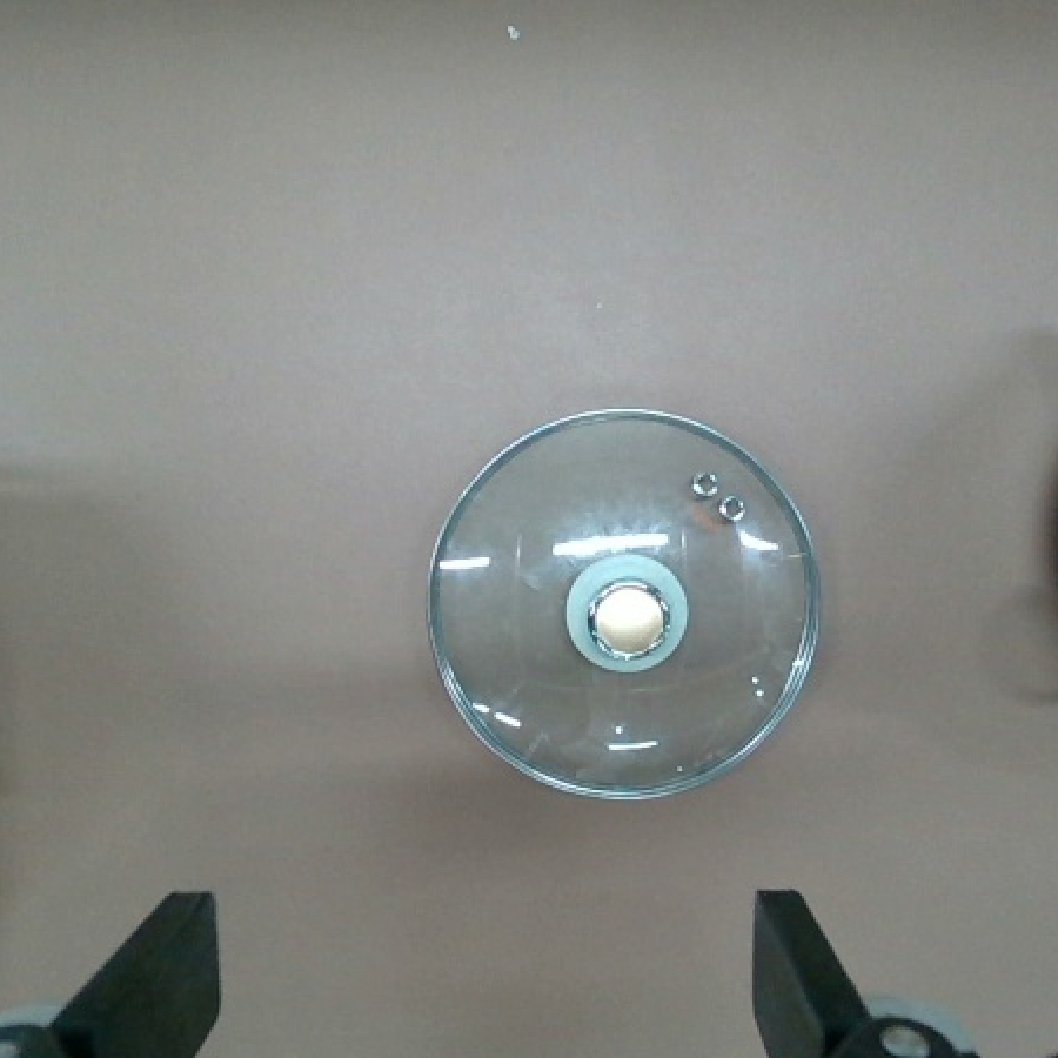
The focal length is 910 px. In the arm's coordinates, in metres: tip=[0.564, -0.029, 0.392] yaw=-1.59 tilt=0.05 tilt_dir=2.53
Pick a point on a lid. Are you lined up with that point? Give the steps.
Lid: pixel (624, 593)
Going straight down, the gripper lands at: (547, 585)
Error right in the image ~ 0.044 m
Error up in the image ~ 0.003 m
Image right, in the arm's axes = (cos(yaw), sin(yaw)) = (cos(-1.59), sin(-1.59)) = (-0.019, -1.000)
Image up, in the arm's axes = (-sin(yaw), cos(yaw)) = (1.000, -0.019)
Move = error right * image right + error up * image up = 0.044 * (-0.019, -1.000) + 0.003 * (1.000, -0.019) = (0.002, -0.044) m
Target = tip + move = (0.564, -0.029) + (0.002, -0.044) = (0.566, -0.073) m
Length of the move = sqrt(0.002**2 + (-0.044)**2) = 0.044 m
Lined up (within 0.02 m)? 0.044 >= 0.02, so no
